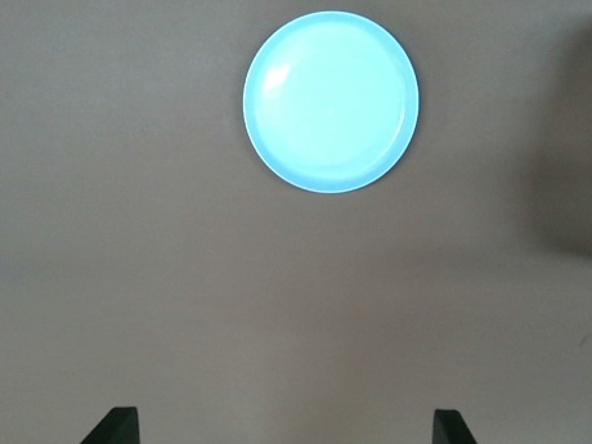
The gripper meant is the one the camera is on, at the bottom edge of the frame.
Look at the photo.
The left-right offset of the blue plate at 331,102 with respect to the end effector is 2.5 centimeters to the right.
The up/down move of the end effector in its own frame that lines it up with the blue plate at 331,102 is 18.7 centimeters up.
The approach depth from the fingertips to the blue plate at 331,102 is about 39.3 centimeters.
